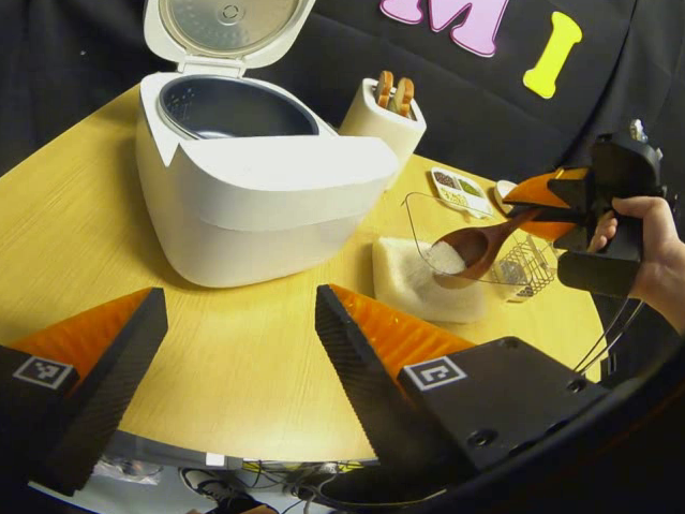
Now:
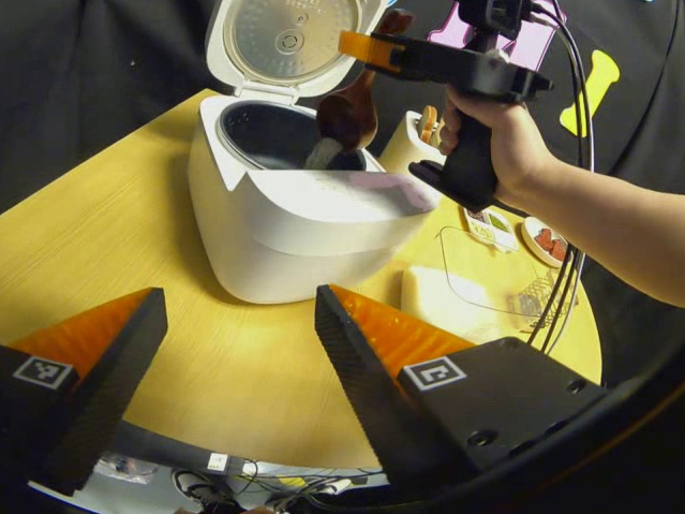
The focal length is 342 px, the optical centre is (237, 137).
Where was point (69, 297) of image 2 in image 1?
[24, 292]
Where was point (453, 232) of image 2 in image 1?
[421, 198]
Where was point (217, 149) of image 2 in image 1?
[155, 125]
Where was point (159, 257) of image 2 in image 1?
[111, 245]
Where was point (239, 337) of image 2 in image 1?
[200, 325]
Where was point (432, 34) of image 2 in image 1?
[385, 1]
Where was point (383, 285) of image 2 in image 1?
[352, 261]
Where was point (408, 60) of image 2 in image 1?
moved
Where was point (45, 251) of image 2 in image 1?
out of view
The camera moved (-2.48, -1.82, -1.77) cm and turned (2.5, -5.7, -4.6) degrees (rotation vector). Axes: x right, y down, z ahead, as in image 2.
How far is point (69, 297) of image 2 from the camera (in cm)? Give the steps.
In image 1: (24, 292)
Lens distortion: too large to triangulate
Depth by eye ≈ 28.7 cm
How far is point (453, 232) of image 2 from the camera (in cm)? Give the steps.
In image 1: (421, 198)
Lens distortion: too large to triangulate
Depth by eye ≈ 58.7 cm
